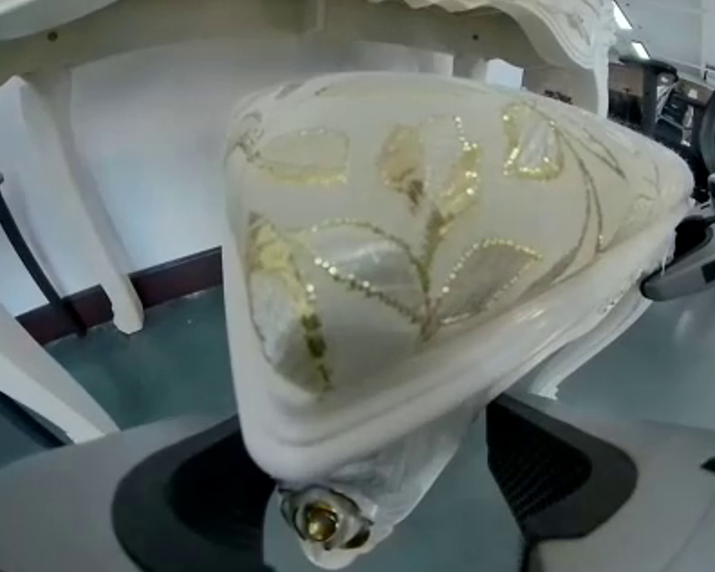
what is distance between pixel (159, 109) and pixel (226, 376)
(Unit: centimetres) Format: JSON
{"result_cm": 53.0}
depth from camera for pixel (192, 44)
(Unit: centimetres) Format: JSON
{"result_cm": 32.6}
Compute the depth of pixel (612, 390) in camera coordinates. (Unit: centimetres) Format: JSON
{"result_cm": 44.5}
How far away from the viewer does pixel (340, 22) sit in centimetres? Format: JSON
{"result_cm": 38.7}
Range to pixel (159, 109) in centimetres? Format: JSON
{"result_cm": 38.6}
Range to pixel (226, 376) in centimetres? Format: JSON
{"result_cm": 51.6}
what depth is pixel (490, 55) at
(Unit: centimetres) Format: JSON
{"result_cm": 47.2}
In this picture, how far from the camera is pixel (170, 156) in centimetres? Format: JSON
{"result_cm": 45.3}
